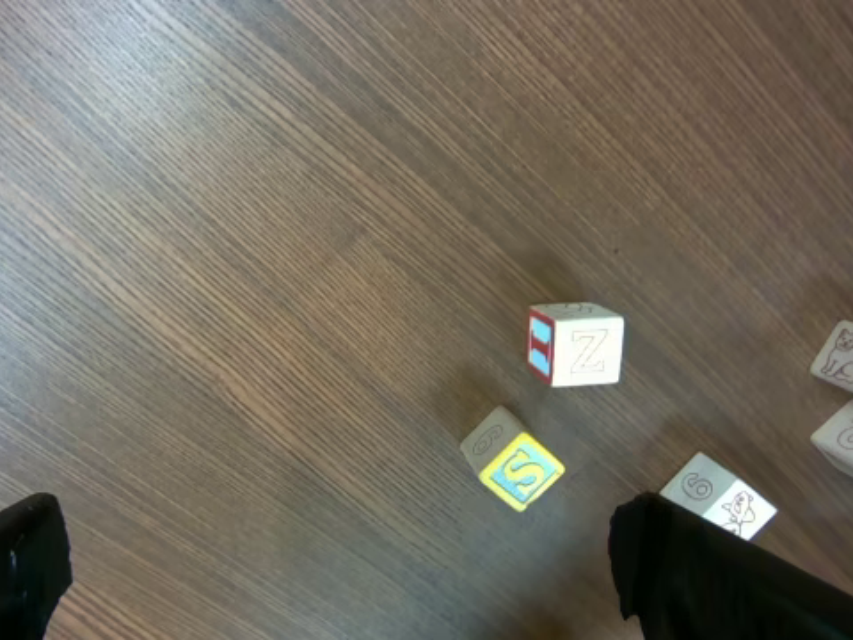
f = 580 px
Is the pale wooden cube at x=574, y=344 positioned less than 100 mm from the arm's fingertips?
Nope

